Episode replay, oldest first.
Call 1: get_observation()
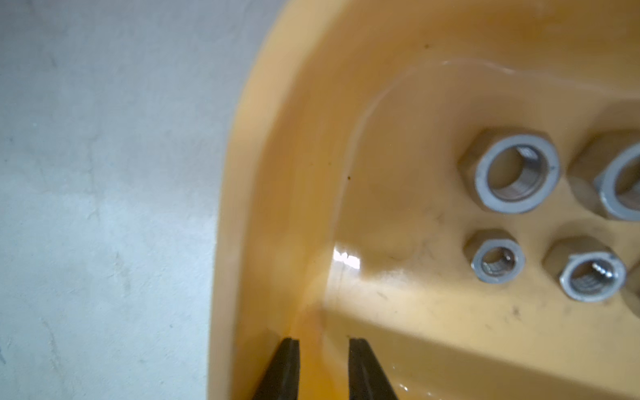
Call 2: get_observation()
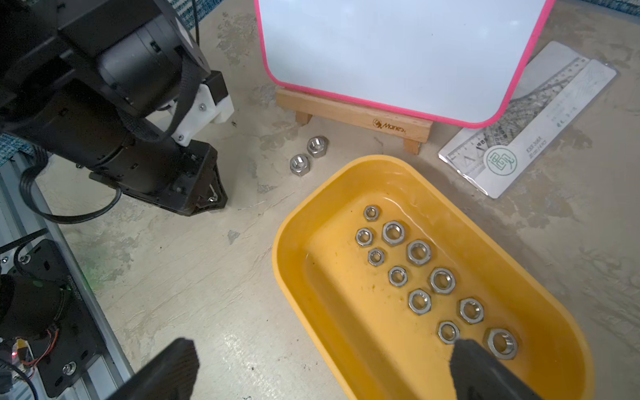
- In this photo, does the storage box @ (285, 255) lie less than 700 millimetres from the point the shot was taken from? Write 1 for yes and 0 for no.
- 1
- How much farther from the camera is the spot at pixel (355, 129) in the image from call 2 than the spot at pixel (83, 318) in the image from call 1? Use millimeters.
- 219 millimetres
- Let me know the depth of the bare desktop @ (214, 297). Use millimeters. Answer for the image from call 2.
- approx. 330 millimetres
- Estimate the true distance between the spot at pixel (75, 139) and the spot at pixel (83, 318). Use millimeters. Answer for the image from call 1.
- approx. 103 millimetres
